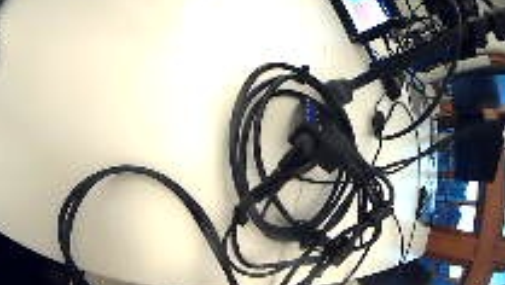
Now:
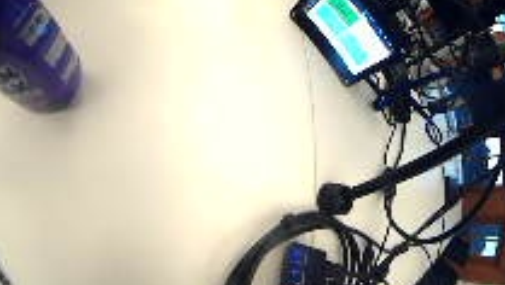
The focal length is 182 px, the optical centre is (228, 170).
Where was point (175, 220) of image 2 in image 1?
[211, 34]
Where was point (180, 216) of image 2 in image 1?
[217, 33]
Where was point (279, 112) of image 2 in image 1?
[302, 22]
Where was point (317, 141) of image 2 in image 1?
[326, 55]
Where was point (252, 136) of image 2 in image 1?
[282, 22]
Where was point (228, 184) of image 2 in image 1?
[259, 35]
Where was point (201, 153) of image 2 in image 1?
[245, 10]
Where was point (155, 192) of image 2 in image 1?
[204, 12]
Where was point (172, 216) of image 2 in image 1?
[211, 30]
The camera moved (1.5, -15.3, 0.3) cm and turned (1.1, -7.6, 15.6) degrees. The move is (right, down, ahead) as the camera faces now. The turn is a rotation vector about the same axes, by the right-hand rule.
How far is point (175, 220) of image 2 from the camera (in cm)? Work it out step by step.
In image 1: (211, 34)
Lens distortion: too large to triangulate
Depth: about 14.0 cm
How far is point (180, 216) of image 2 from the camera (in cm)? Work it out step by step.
In image 1: (217, 33)
Lens distortion: too large to triangulate
Depth: about 14.1 cm
